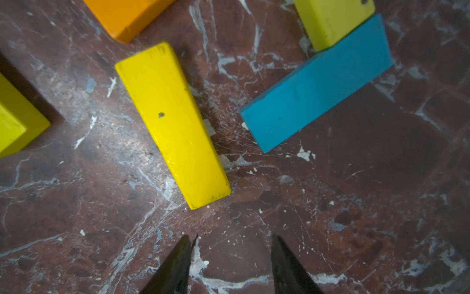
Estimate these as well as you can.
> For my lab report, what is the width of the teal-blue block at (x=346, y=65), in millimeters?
31 mm
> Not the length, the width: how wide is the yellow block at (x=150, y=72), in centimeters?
Close to 3.0 cm.
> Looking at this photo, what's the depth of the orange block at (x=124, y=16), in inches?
That's 3.1 in.
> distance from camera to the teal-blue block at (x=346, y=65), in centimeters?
It's 9.6 cm away.
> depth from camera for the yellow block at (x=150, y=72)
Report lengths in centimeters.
I'd estimate 8.6 cm.
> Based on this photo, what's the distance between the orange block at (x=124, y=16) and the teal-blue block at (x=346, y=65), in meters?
About 0.120 m apart.
